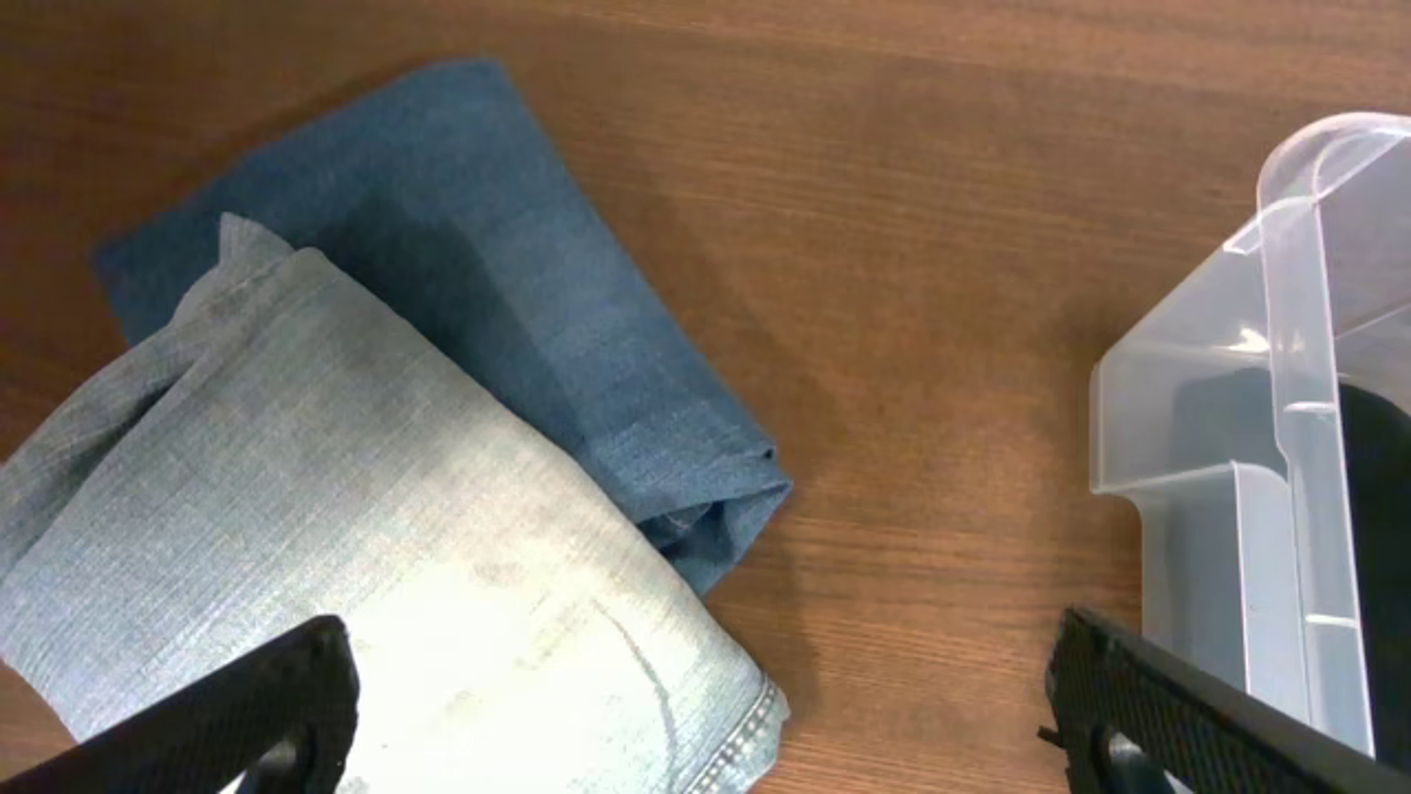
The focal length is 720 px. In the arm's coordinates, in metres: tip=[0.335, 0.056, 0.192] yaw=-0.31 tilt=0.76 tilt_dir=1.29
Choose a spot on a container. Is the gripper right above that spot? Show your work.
Container: at (1282, 323)
Where the gripper would land: (716, 636)
Offset right in the image ≈ 0.142 m
Offset up in the image ≈ 0.077 m
Image right, in the arm's axes = (cos(yaw), sin(yaw)) = (cos(-0.31), sin(-0.31)) = (0.952, -0.305)
Image up, in the arm's axes = (-sin(yaw), cos(yaw)) = (0.305, 0.952)
Move = offset right · image right + offset up · image up = 0.142 · (0.952, -0.305) + 0.077 · (0.305, 0.952) = (0.159, 0.030) m
New position = tip + move = (0.335, 0.056) + (0.159, 0.030) = (0.494, 0.086) m
Distance to move = √(0.159² + 0.030²) = 0.162 m
Lined up (within 0.02 m)? 0.162 ≥ 0.02, so no
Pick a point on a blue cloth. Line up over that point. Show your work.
Blue cloth: at (419, 184)
Where the gripper would land: (716, 636)
Offset right in the image ≈ -0.121 m
Offset up in the image ≈ 0.172 m
Image right, in the arm's axes = (cos(yaw), sin(yaw)) = (cos(-0.31), sin(-0.31)) = (0.952, -0.305)
Image up, in the arm's axes = (-sin(yaw), cos(yaw)) = (0.305, 0.952)
Move = offset right · image right + offset up · image up = -0.121 · (0.952, -0.305) + 0.172 · (0.305, 0.952) = (-0.063, 0.201) m
New position = tip + move = (0.335, 0.056) + (-0.063, 0.201) = (0.272, 0.257) m
Distance to move = √((-0.063)² + 0.201²) = 0.211 m
Lined up before moving (within 0.02 m)? 0.211 ≥ 0.02, so no
